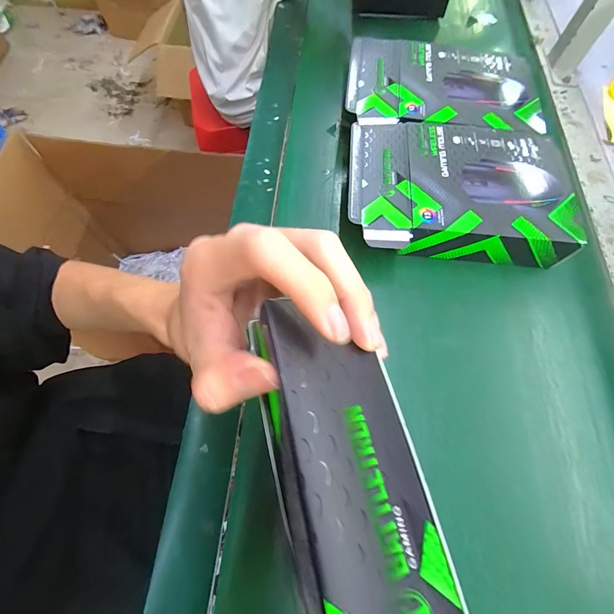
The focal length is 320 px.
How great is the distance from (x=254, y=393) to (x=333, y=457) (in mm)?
38

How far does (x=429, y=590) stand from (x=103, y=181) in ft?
2.99

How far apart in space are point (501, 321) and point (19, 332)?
47.4 centimetres

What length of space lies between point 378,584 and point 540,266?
1.292ft

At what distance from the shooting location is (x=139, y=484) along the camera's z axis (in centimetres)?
38.1

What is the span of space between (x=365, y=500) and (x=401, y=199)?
31.1 centimetres

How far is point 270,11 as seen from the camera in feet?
1.94

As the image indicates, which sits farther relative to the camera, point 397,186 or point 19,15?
point 19,15

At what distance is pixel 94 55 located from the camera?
1601 mm

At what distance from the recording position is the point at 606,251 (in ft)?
1.26

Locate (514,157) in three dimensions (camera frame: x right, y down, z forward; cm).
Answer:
(23.9, -17.2, 36.3)

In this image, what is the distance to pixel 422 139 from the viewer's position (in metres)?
0.37

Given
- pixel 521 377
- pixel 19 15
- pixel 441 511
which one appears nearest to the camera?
pixel 441 511

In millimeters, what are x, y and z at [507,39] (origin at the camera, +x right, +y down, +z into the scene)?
(348, -464, 548)

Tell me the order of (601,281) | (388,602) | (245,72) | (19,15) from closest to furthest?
(388,602)
(601,281)
(245,72)
(19,15)

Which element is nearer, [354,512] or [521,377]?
[354,512]

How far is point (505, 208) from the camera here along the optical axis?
1.102 feet

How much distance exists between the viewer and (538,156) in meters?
0.37

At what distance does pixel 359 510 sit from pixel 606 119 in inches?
26.21

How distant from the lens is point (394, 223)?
332 millimetres

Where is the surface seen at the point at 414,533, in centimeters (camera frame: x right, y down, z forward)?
(3.8, 7.9, 11.1)

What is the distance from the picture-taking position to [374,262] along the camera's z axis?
14.02 inches

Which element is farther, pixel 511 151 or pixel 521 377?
pixel 511 151
